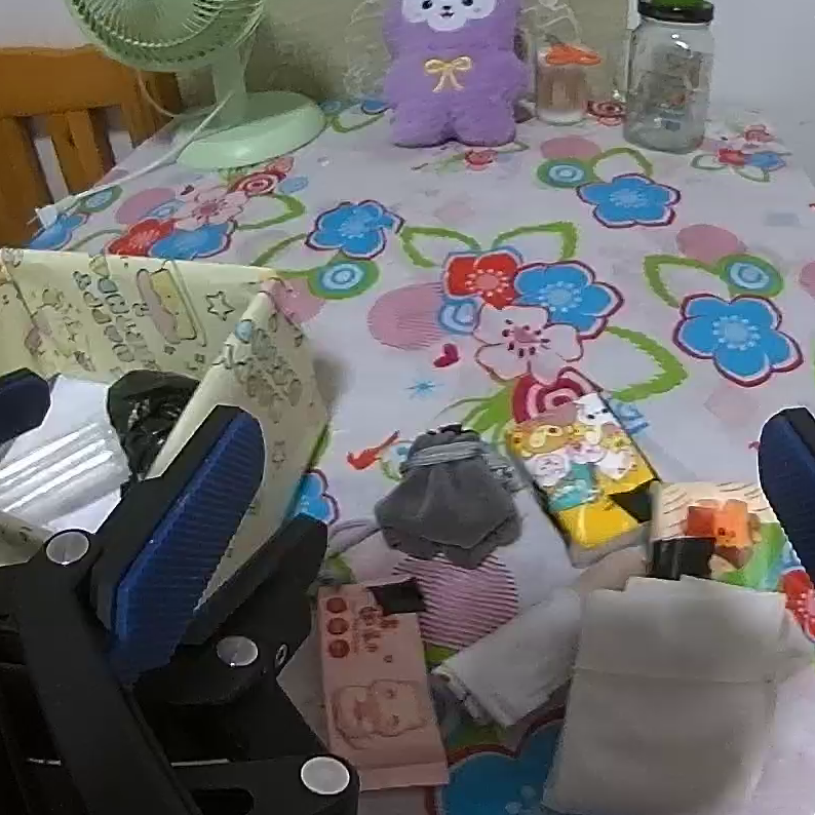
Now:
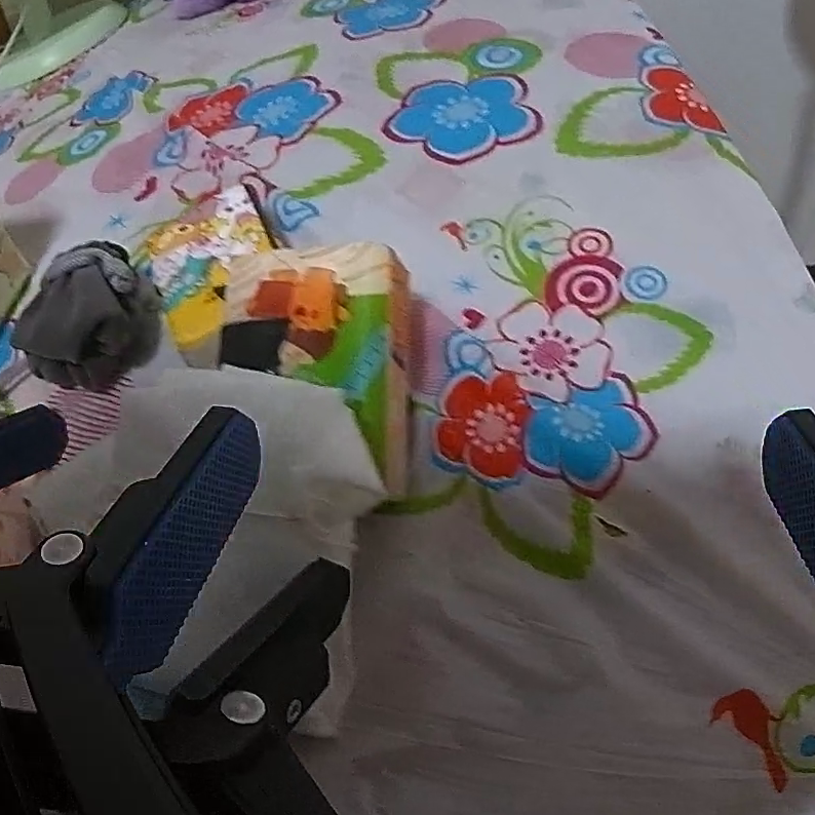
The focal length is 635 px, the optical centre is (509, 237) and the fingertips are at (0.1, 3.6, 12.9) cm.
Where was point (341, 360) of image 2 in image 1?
[757, 568]
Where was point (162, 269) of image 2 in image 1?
[544, 469]
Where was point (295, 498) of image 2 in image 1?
[773, 669]
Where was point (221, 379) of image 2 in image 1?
[692, 589]
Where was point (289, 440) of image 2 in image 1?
[769, 634]
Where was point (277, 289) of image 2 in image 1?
[703, 514]
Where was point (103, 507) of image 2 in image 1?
[546, 683]
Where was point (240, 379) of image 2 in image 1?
[710, 590]
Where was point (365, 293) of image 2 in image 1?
[769, 521]
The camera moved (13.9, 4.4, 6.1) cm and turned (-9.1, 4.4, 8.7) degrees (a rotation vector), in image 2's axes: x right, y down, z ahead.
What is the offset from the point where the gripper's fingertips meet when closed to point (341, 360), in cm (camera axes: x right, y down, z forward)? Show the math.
Same point in image 1: (757, 568)
Lens distortion: too large to triangulate
Depth by eye ~ 16.6 cm
Right of the camera ~ -4.6 cm
Down from the camera ~ 3.3 cm
Offset = (right, down, depth) - fingertips = (-4.6, 3.3, 16.6) - (0.1, 3.6, 12.9) = (-4.7, -0.3, 3.7) cm
Would closing now pinch that exact spot? no
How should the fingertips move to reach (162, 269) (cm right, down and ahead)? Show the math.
Same point in image 1: (544, 469)
Lens distortion: too large to triangulate
Depth by eye ~ 21.6 cm
Right of the camera ~ -13.2 cm
Down from the camera ~ 1.2 cm
Offset = (right, down, depth) - fingertips = (-13.2, 1.2, 21.6) - (0.1, 3.6, 12.9) = (-13.3, -2.4, 8.7) cm
Would closing now pinch that exact spot? no
